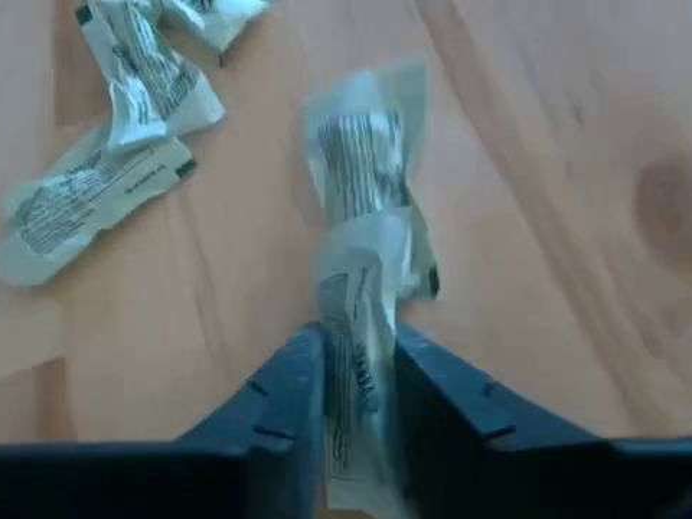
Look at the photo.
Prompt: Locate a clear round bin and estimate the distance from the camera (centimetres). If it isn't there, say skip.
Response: skip

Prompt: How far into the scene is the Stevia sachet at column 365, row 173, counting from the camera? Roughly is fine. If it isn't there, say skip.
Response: 10 centimeters

